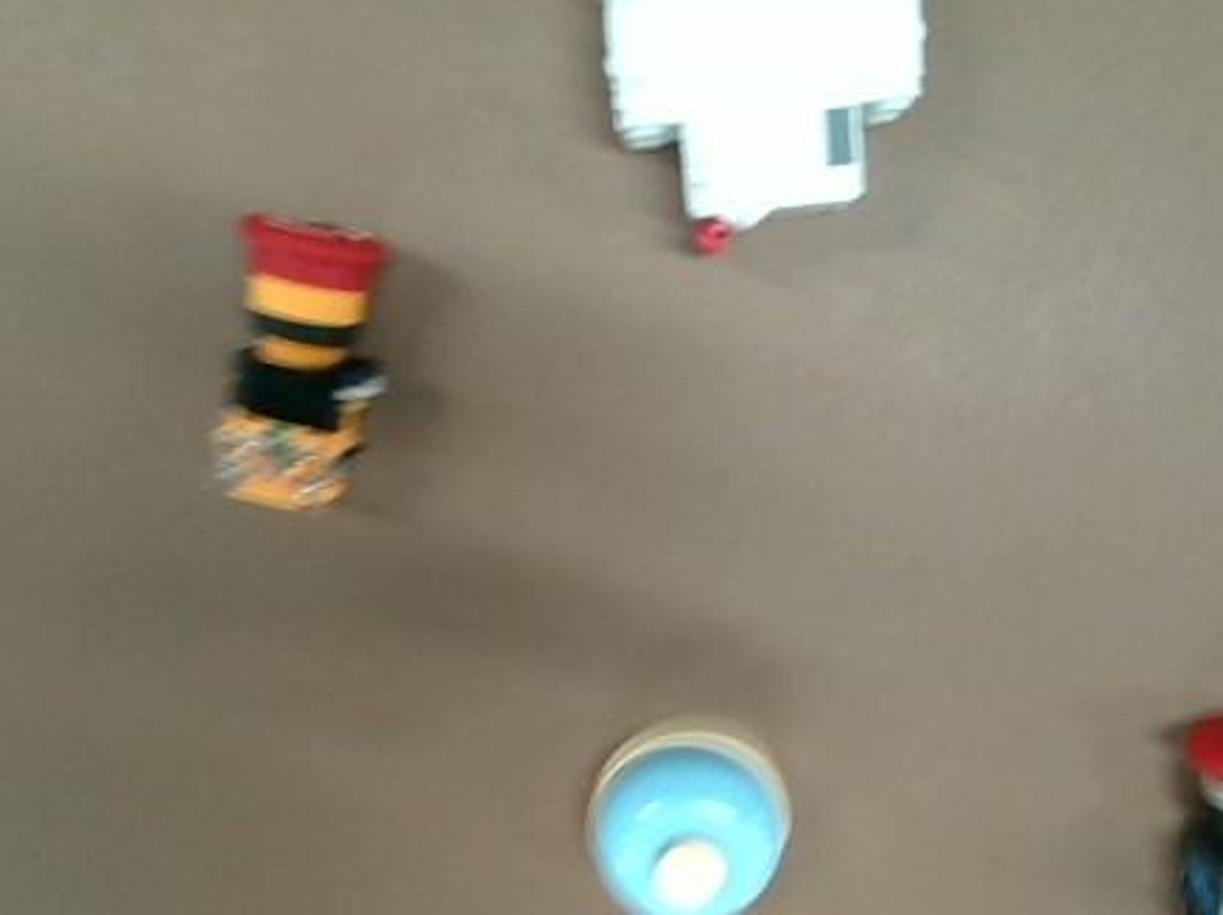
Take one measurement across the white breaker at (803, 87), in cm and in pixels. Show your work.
True size ≈ 7.7 cm
Edges: (612, 94), (922, 84)
Size in pixels = √((922 − 612)² + (94 − 84)²) = 310 px
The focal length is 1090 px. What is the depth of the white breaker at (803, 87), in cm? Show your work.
Distance from the camera = focal length × true size / size in pixels = 1090 × 7.7 / 310 = 27.1 cm
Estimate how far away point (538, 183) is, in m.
0.31
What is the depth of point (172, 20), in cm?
29.6
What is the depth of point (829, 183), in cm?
27.5
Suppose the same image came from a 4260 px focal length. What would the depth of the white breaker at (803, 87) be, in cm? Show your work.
Distance from the camera = focal length × true size / size in pixels = 4260 × 7.7 / 310 = 105.8 cm
